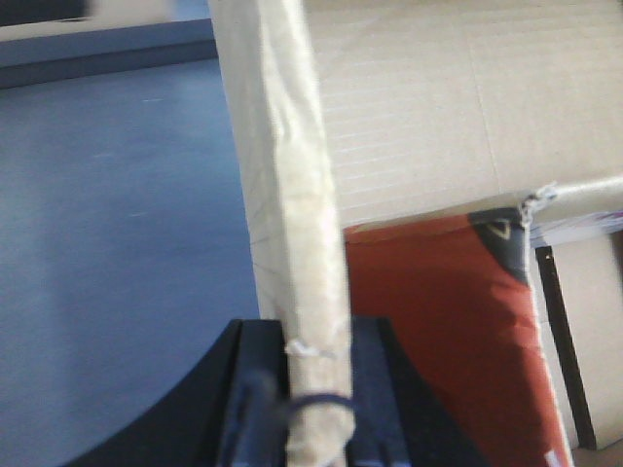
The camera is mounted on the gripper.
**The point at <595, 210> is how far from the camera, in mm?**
Approximately 147 mm.

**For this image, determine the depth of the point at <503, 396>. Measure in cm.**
That's 12.5 cm.

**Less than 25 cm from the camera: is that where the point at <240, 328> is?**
Yes.

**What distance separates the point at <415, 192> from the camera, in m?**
The point at <415, 192> sits about 0.279 m away.

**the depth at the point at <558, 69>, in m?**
Estimated at 0.310 m.

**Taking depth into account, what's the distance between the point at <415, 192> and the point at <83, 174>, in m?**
Around 0.505 m.

